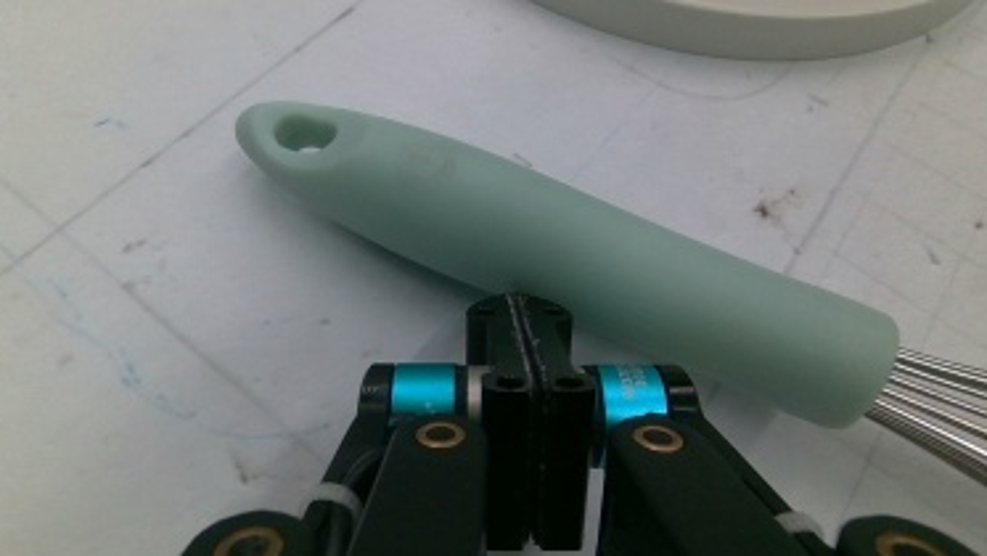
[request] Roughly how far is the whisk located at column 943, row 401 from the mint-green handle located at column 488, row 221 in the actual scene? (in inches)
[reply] 3.4 in or so.
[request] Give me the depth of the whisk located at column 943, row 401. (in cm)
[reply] 9.9 cm.
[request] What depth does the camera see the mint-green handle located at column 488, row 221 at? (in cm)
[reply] Maybe 10.8 cm.
